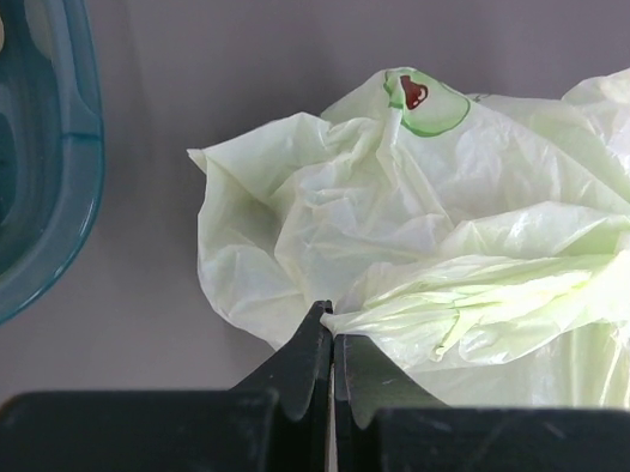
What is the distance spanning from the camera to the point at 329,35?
350mm

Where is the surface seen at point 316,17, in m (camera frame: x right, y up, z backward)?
(0.002, 0.159, -0.345)

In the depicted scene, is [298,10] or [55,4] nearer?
[55,4]

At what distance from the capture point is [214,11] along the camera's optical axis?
31.1 centimetres

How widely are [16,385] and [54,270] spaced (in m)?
0.108

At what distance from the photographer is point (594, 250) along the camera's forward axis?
0.549 feet

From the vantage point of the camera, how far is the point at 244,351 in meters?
0.315

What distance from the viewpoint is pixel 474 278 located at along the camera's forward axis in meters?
0.142

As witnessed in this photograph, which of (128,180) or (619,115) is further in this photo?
(128,180)

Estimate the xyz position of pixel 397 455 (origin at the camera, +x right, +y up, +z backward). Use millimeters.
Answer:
(6, -15, -31)

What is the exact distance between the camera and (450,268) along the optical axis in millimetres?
139

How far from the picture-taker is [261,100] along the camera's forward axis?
324 mm

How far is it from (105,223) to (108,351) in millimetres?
76

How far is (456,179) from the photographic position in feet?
0.630

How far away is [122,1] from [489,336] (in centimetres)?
28.1

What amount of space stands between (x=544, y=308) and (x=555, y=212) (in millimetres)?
38

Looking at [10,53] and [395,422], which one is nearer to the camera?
[395,422]

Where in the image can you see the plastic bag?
(418, 192)
